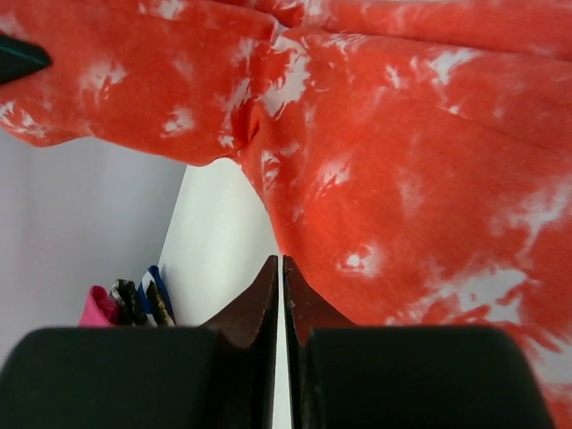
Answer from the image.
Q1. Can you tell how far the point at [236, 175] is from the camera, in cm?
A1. 36.3 centimetres.

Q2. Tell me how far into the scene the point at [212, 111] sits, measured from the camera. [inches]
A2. 11.9 inches from the camera.

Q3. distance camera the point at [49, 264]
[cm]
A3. Close to 51.5 centimetres.

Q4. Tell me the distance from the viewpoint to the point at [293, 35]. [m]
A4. About 0.284 metres.

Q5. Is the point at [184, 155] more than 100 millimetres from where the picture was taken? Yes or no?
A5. yes

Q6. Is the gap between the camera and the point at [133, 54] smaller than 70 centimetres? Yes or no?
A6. yes

